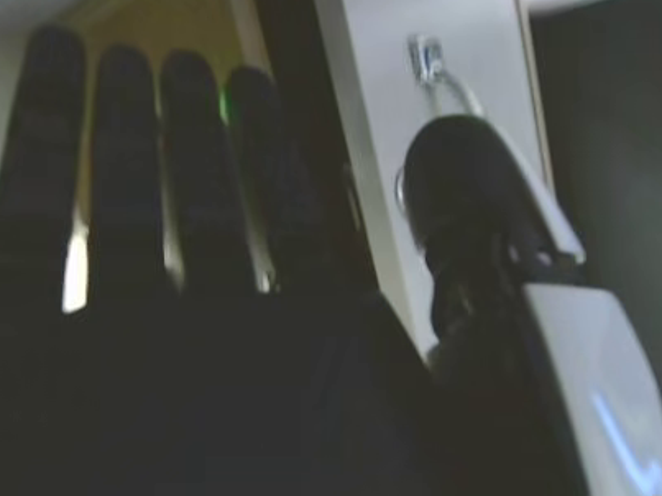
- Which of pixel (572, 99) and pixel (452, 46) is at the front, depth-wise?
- pixel (452, 46)
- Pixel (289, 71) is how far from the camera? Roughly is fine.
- 224 millimetres
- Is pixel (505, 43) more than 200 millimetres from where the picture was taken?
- yep
